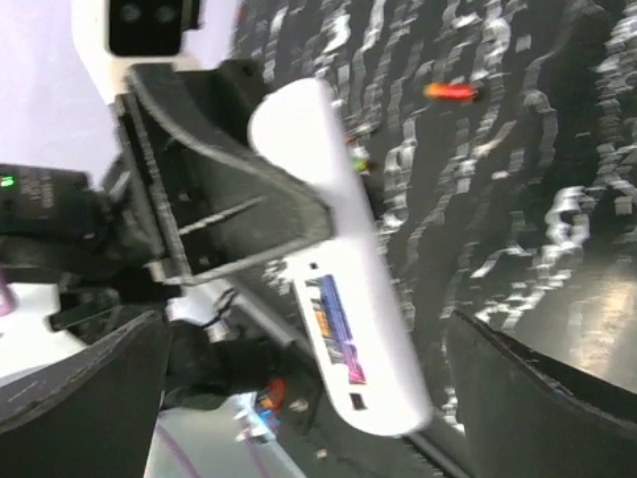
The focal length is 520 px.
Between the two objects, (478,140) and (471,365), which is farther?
(478,140)

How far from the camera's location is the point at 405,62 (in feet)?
1.537

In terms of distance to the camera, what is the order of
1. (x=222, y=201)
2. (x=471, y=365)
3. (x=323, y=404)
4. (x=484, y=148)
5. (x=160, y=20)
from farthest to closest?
(x=323, y=404)
(x=484, y=148)
(x=160, y=20)
(x=222, y=201)
(x=471, y=365)

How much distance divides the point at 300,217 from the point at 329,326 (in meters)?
0.046

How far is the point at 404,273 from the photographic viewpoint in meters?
0.456

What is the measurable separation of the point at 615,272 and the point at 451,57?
0.706ft

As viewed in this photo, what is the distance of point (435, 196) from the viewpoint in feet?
1.421

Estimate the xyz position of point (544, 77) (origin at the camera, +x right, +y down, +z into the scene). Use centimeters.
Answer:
(15.8, -11.3, 36.5)

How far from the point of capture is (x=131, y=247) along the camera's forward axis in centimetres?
29.7

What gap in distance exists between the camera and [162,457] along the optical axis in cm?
84.8

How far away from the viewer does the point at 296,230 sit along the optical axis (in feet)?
0.627

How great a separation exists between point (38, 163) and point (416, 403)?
0.644 metres

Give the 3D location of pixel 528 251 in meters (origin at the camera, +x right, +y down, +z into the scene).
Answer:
(0.149, 0.009, 0.366)

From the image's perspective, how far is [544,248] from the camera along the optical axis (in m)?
0.358

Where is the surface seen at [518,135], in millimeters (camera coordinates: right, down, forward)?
(145, -75, 378)

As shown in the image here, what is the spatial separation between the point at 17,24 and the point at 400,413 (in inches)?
25.61

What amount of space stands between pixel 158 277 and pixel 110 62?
4.16 inches

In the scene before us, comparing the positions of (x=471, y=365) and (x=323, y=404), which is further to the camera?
(x=323, y=404)

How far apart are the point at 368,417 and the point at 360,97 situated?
14.87 inches

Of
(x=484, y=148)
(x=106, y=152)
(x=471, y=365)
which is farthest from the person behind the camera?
(x=106, y=152)

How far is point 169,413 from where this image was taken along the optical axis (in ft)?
2.710

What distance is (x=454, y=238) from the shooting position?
416 mm

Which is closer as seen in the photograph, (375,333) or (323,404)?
(375,333)
